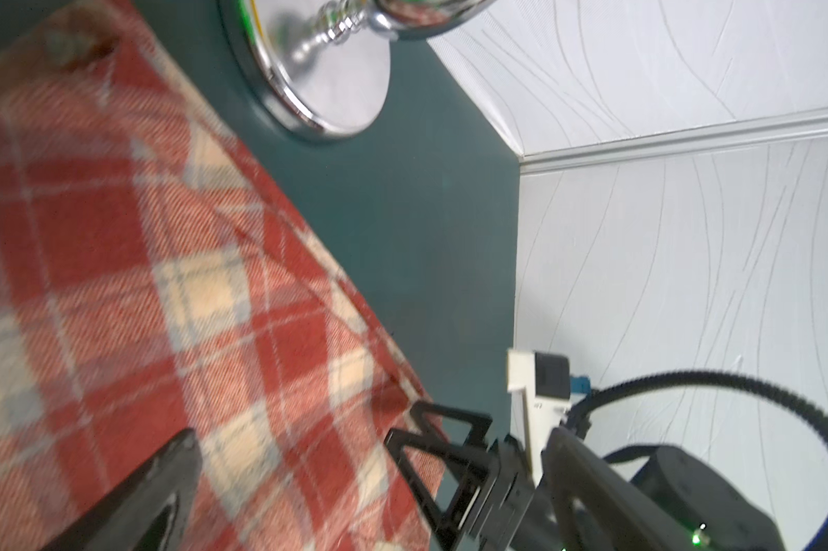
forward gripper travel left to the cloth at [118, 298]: 7 cm
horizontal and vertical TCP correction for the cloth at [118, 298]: 11 cm to the left, 0 cm up
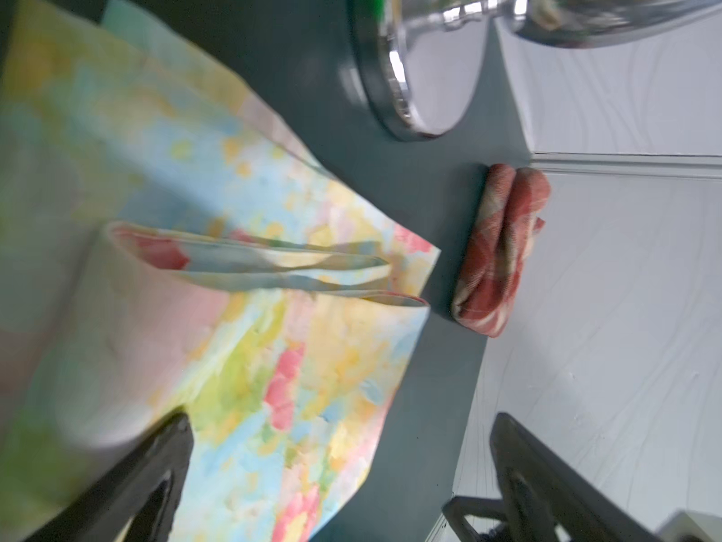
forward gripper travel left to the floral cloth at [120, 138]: 3 cm
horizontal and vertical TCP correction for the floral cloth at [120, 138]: 6 cm to the left, 8 cm up
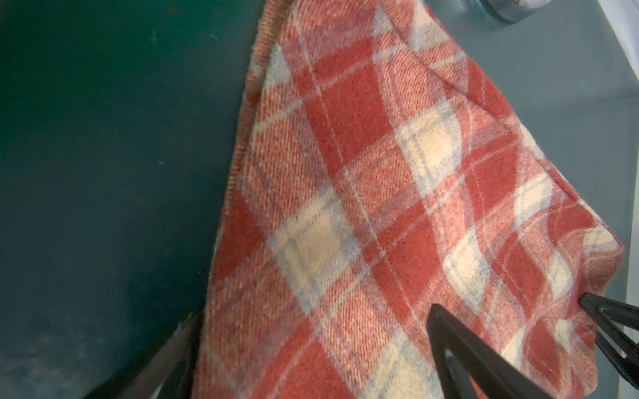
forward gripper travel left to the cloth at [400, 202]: 6 cm
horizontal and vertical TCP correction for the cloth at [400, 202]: 5 cm to the right, 2 cm up
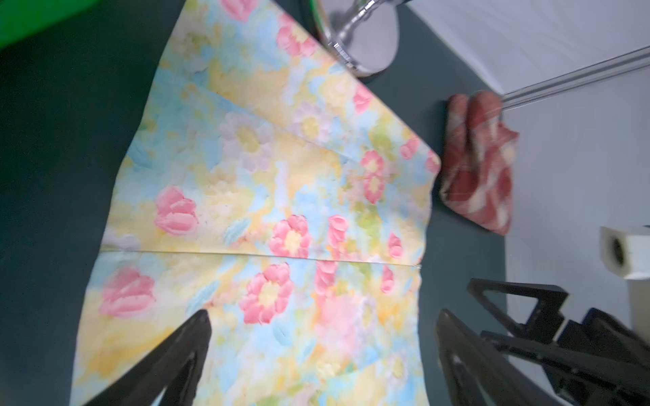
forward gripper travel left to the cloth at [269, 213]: 12 cm
